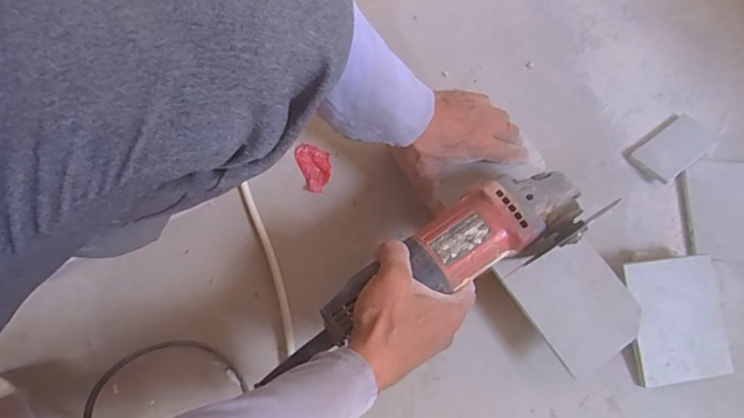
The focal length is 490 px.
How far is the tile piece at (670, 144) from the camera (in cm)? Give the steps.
Edges: (643, 172), (702, 123)
Actual size ~ 9.1 cm
Apparent size = sqrt((702 - 643)**2 + (172 - 123)**2) = 77 px
Distance from the camera = focal length * actual size / apparent size = 490 * 9.1 / 77 = 57.9 cm
